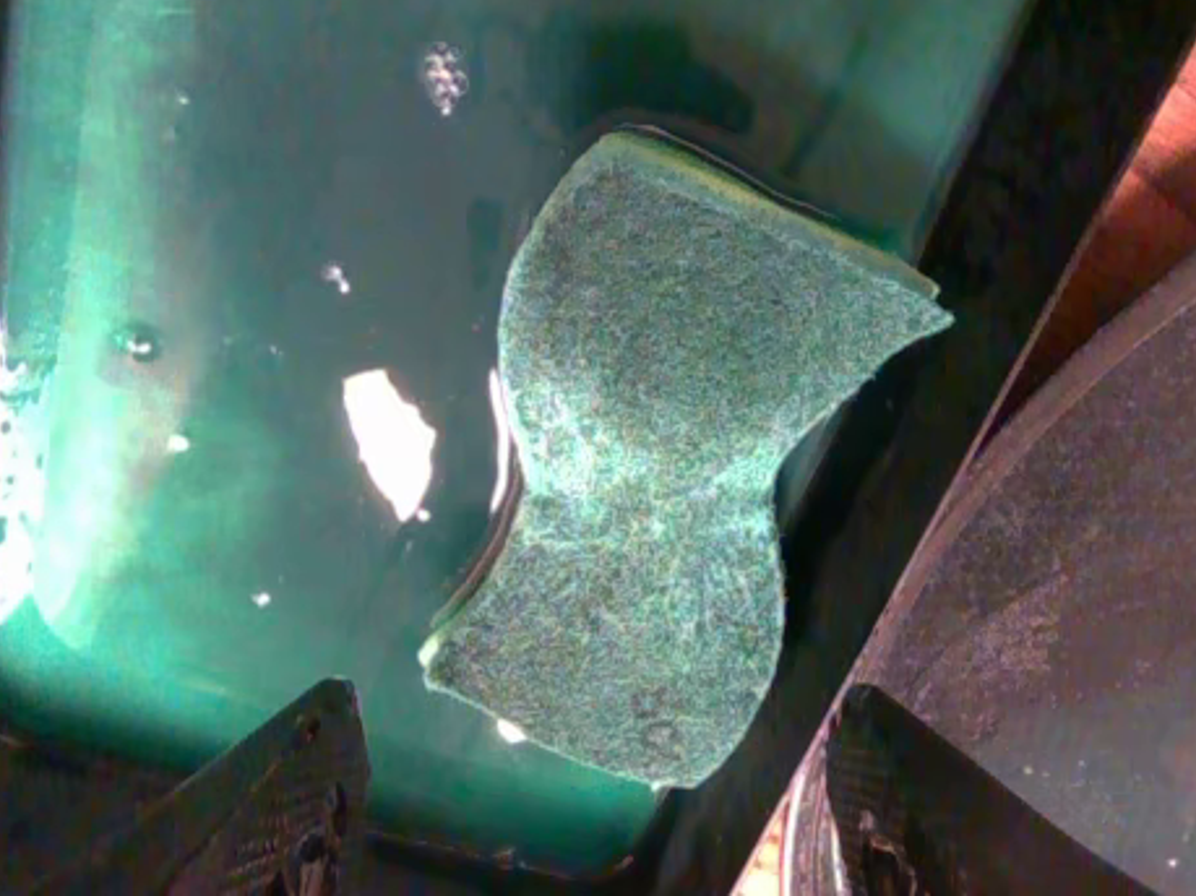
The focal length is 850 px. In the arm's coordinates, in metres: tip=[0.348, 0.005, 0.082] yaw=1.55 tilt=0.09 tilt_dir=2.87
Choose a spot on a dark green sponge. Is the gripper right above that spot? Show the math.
Dark green sponge: at (668, 454)
Where the gripper would land: (586, 484)
Gap right in the image: about 0.015 m
Gap up in the image: about 0.007 m
Image right, in the arm's axes = (cos(yaw), sin(yaw)) = (cos(1.55), sin(1.55)) = (0.021, 1.000)
Image up, in the arm's axes = (-sin(yaw), cos(yaw)) = (-1.000, 0.021)
Move = gap right * image right + gap up * image up = 0.015 * (0.021, 1.000) + 0.007 * (-1.000, 0.021) = (-0.007, 0.015) m
New position = tip + move = (0.348, 0.005) + (-0.007, 0.015) = (0.341, 0.020) m
Length of the move = sqrt((-0.007)^2 + 0.015^2) = 0.017 m
Lined up (within 0.02 m)? 0.017 < 0.02, so yes
